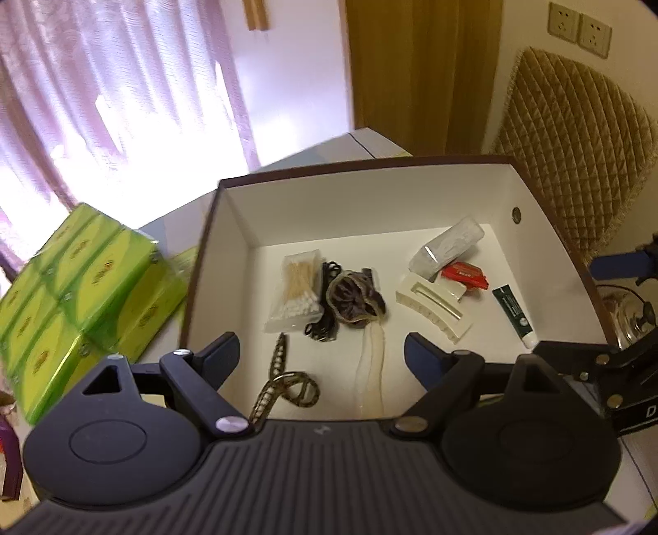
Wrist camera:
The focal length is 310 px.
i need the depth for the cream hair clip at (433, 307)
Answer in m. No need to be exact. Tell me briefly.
The camera is 0.30 m from the cream hair clip at (433, 307).
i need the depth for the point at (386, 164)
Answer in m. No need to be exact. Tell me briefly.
The camera is 0.31 m from the point at (386, 164).
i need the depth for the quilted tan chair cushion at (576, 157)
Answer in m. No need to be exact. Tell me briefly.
The camera is 0.50 m from the quilted tan chair cushion at (576, 157).
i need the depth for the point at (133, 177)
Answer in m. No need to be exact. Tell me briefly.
The camera is 1.11 m from the point at (133, 177).
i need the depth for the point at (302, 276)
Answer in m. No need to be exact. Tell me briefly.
The camera is 0.33 m from the point at (302, 276).
